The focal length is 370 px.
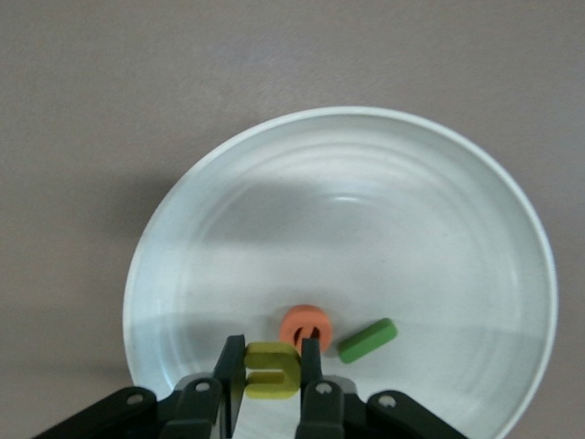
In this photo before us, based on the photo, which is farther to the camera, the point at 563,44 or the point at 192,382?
the point at 563,44

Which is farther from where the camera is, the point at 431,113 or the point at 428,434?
the point at 431,113

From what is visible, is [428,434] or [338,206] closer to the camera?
[428,434]

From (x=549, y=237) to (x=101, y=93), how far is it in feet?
0.761

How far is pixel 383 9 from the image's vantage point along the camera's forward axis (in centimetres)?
17.0

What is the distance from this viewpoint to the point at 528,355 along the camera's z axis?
0.581ft

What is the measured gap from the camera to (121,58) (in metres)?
0.172

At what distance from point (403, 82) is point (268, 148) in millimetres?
72

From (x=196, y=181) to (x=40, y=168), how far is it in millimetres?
84

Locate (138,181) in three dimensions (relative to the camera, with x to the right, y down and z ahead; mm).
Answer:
(-74, -18, 182)

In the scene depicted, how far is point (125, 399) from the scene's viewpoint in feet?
0.355

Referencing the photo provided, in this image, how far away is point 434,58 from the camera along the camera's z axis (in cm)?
17.3

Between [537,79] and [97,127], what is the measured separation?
0.210 metres

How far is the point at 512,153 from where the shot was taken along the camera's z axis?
18.1cm

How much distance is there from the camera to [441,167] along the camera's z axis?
0.170 m

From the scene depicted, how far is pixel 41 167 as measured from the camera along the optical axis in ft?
0.591

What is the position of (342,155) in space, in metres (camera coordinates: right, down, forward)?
(0.023, -0.030, 0.173)
